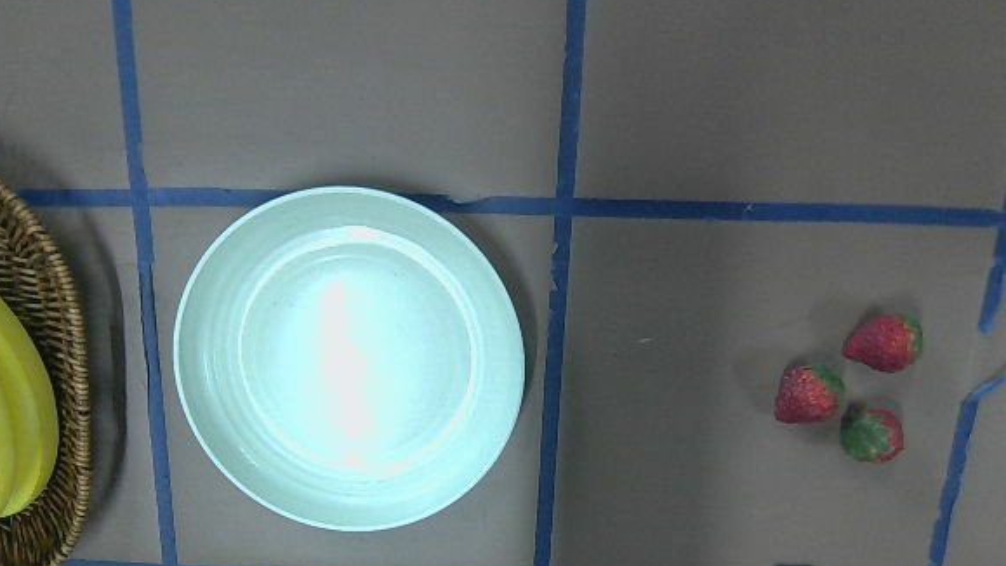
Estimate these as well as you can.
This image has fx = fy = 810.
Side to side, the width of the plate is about 7.7 inches.
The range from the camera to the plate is 18.4 inches.
